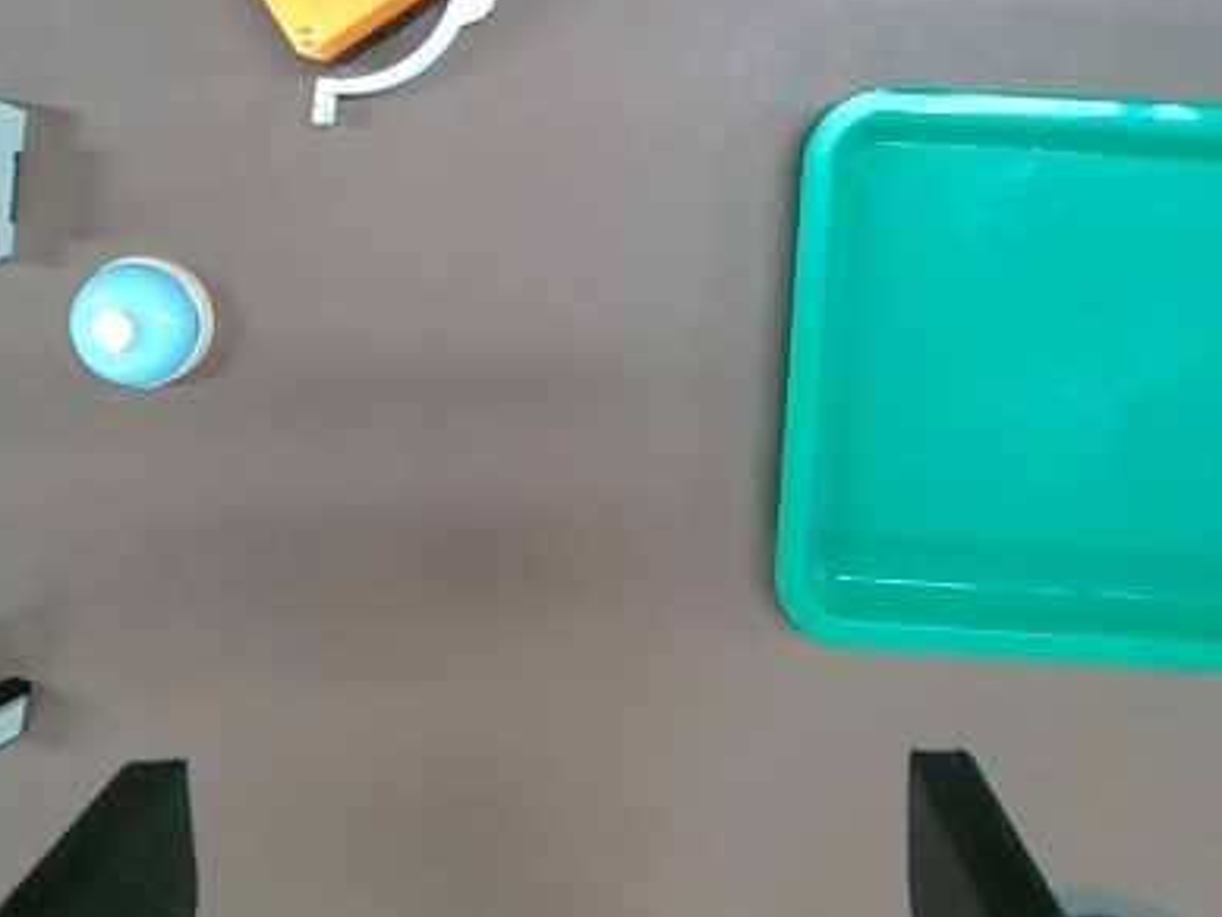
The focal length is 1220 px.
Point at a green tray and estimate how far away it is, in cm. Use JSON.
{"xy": [1151, 389], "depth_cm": 57.7}
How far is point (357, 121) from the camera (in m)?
0.58
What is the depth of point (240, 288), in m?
0.60
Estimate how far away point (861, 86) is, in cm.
56.6
